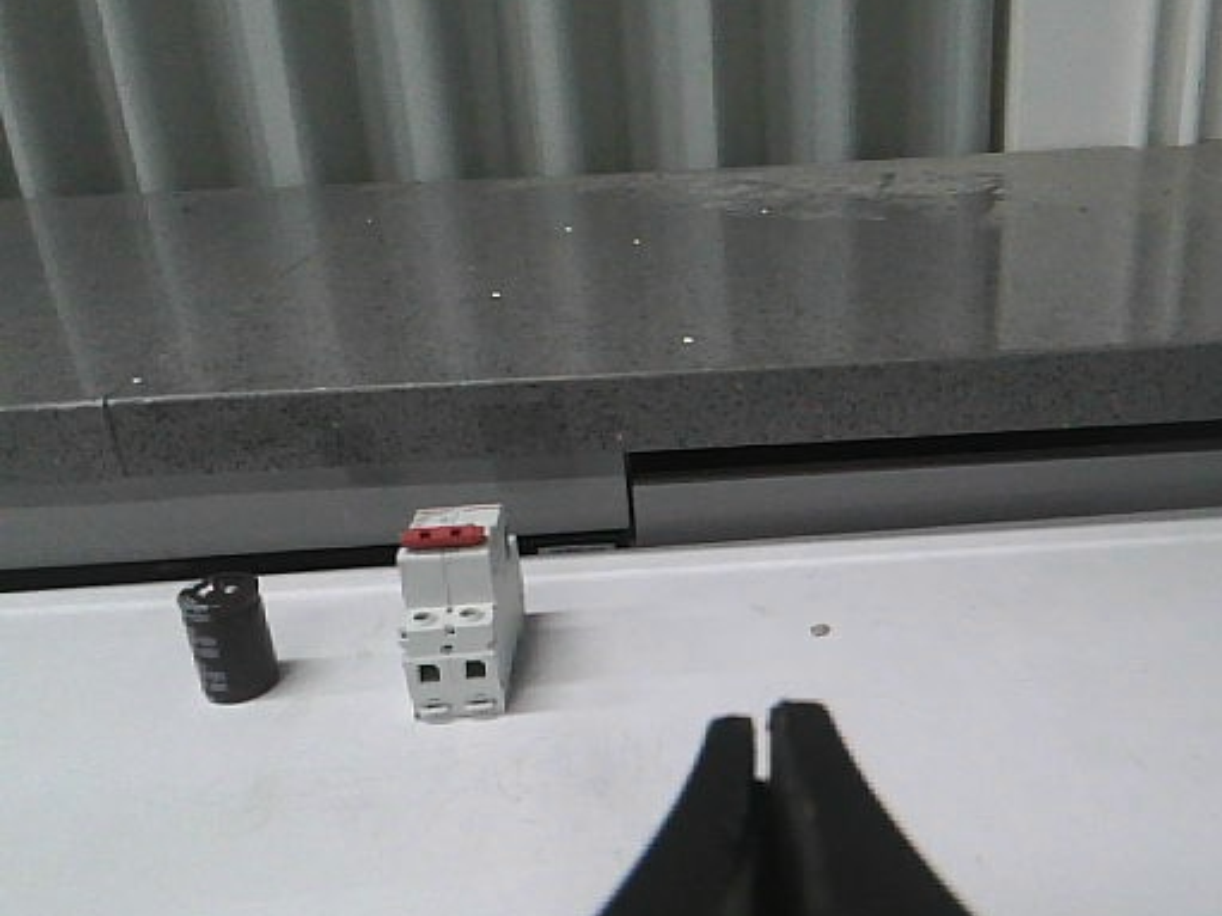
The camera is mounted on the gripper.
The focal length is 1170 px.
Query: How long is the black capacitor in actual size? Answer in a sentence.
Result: Judging from the image, the black capacitor is about 5.3 cm long.
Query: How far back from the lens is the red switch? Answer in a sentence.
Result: From the lens, the red switch is about 45.2 cm away.
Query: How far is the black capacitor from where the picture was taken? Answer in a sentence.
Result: The distance between the lens and the black capacitor is 46.9 cm.
